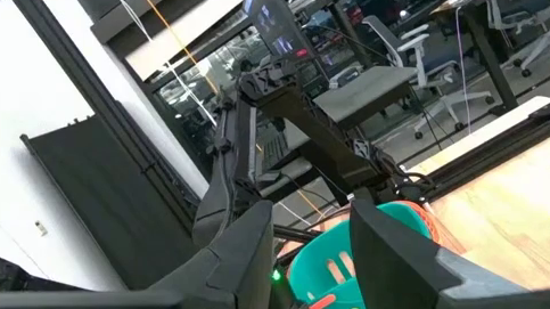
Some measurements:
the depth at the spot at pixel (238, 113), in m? Close to 0.46 m.
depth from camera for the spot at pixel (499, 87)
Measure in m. It's 2.53 m away.
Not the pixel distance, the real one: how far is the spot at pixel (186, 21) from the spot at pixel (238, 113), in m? My estimate is 3.46 m.
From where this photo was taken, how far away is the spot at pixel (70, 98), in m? 3.56 m or so.
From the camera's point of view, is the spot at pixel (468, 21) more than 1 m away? yes
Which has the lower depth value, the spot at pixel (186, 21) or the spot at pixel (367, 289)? It's the spot at pixel (367, 289).
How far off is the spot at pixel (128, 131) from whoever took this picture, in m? It's about 0.71 m away.
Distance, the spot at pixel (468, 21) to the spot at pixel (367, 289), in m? I'd say 2.75 m.
